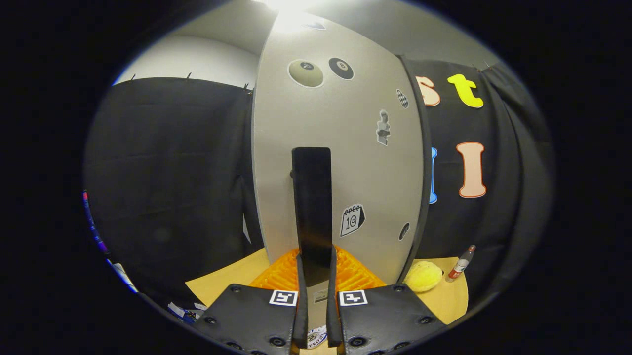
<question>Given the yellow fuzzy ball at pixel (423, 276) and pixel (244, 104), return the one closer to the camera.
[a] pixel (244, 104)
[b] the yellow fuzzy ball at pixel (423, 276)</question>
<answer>b</answer>
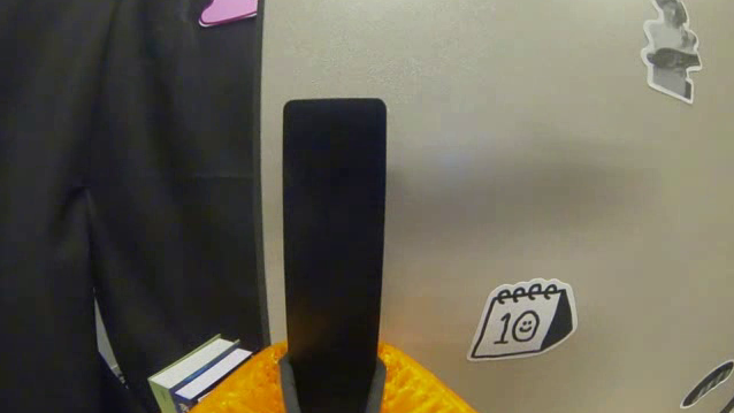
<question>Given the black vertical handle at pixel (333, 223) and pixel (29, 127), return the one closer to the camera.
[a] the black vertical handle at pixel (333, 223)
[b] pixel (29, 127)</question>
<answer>a</answer>
